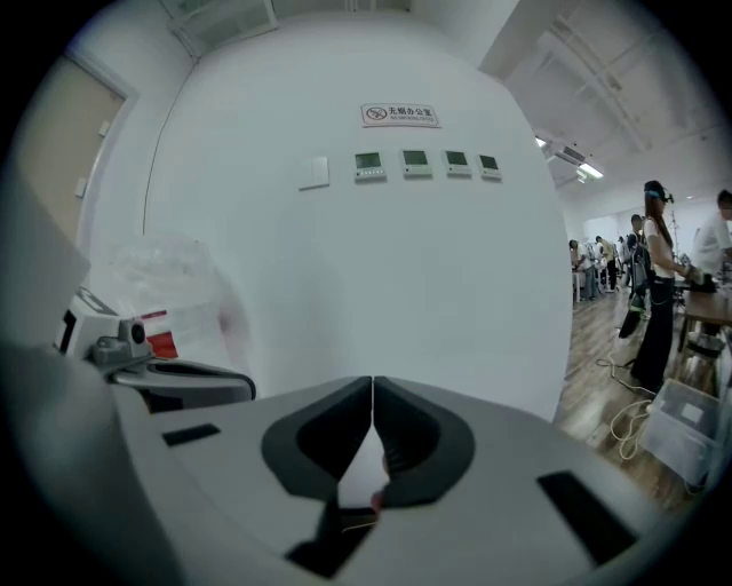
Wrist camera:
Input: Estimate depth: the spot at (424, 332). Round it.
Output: 45 centimeters.
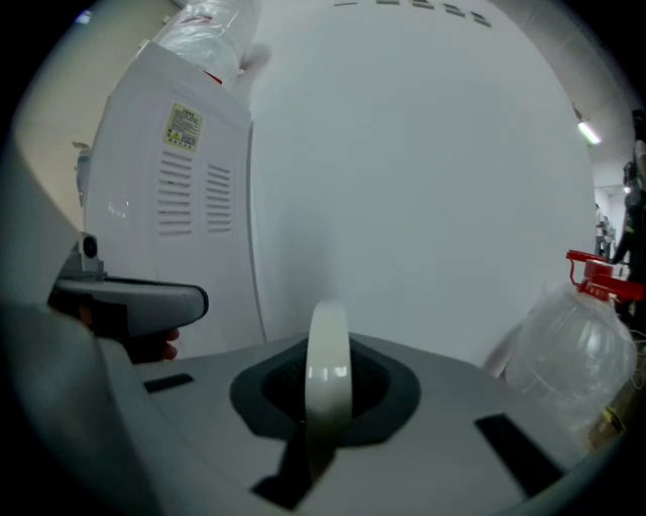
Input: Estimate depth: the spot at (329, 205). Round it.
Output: 27 centimeters.
